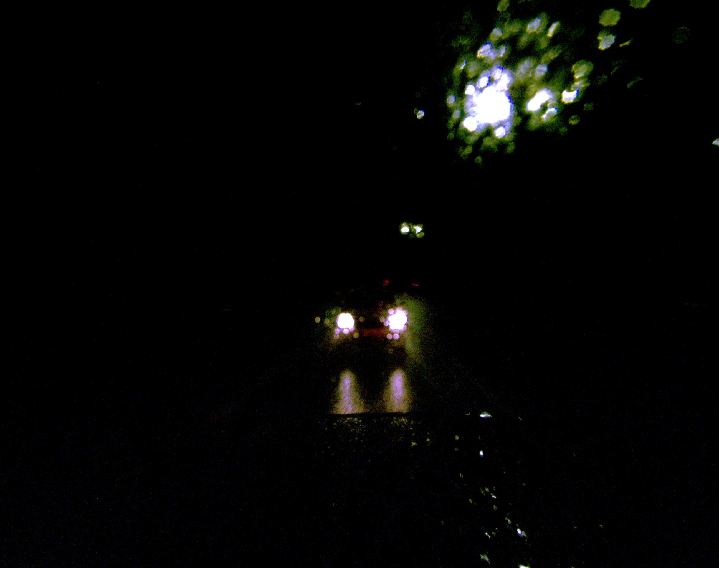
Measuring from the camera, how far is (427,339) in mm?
7218

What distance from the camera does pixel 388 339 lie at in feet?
17.8

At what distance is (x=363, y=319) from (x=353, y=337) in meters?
0.50

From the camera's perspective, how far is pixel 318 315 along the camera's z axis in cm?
1322

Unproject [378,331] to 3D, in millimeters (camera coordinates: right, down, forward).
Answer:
(382, 939, 5384)

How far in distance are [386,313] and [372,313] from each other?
0.74 metres

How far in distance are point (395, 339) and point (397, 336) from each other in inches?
3.2

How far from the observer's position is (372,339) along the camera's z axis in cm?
537

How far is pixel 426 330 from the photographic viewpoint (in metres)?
8.43

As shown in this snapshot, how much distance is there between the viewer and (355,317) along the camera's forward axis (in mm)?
5980

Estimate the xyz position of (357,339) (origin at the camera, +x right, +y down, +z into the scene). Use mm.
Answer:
(-66, 1097, 5299)

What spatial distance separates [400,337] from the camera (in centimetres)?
542

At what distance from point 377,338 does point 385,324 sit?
16.9 inches

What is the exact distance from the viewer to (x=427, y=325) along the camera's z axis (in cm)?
943

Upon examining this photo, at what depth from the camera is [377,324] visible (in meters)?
5.48

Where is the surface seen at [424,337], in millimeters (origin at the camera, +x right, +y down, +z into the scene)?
(1882, 1493, 7507)
